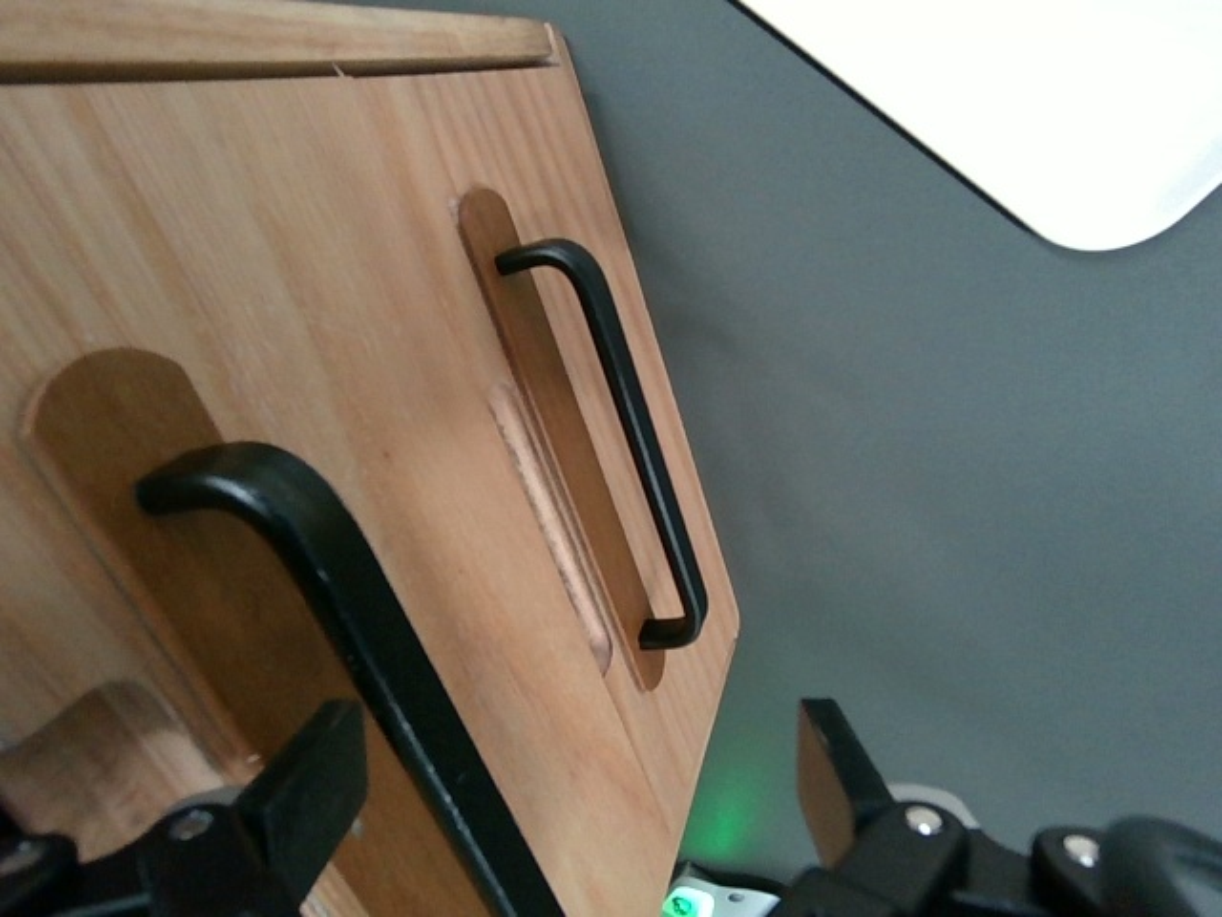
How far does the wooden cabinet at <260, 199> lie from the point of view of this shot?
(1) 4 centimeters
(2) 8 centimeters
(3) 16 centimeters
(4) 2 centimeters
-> 3
